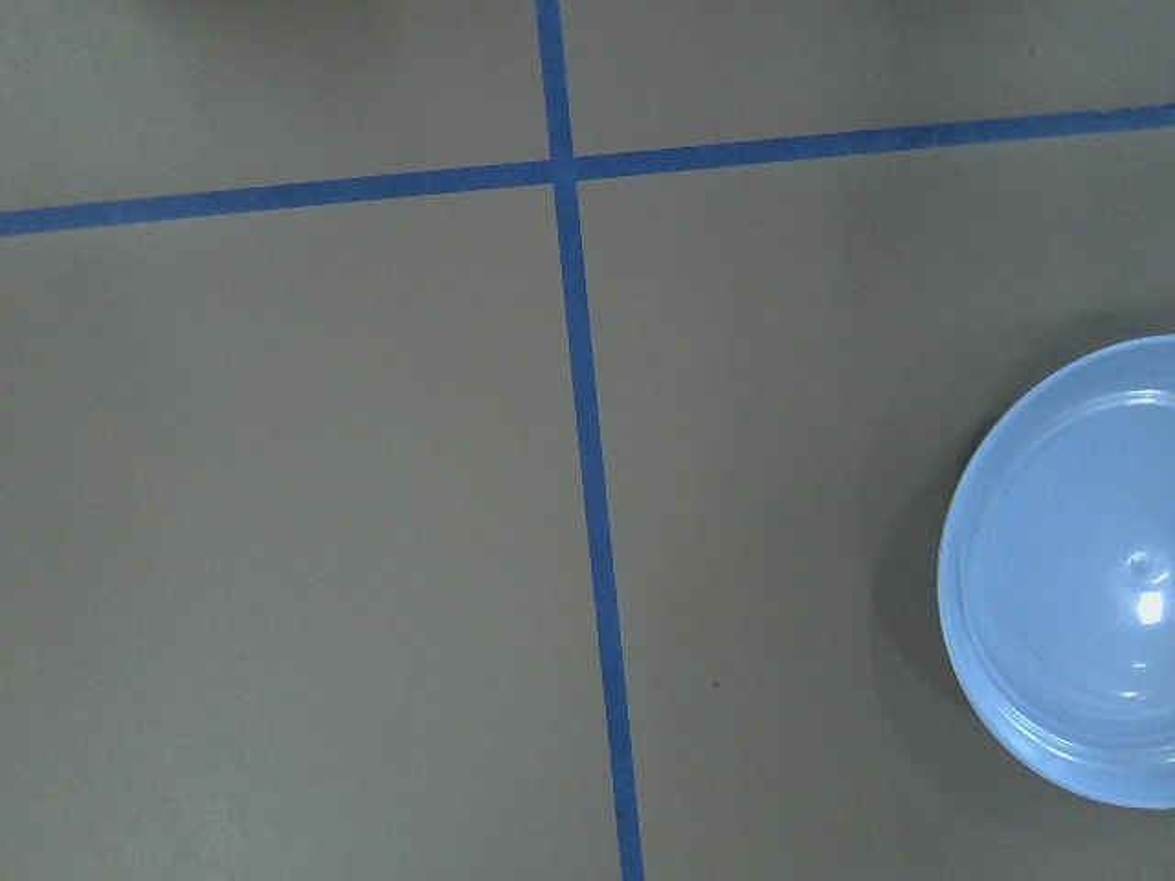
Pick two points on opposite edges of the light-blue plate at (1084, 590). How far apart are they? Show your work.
Real span ≈ 17.7 cm
Edges: (1055, 373), (1055, 782)
Apparent span = 782 - 373 = 409 px
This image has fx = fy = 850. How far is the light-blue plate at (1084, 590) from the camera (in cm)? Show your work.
Depth = focal length × real span / apparent span = 850 × 17.7 / 409 = 36.8 cm
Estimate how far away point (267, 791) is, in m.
0.380
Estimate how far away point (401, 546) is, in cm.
37.3
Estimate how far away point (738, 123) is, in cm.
36.2
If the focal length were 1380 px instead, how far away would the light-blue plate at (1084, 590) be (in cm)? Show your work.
Depth = focal length × real span / apparent span = 1380 × 17.7 / 409 = 59.7 cm
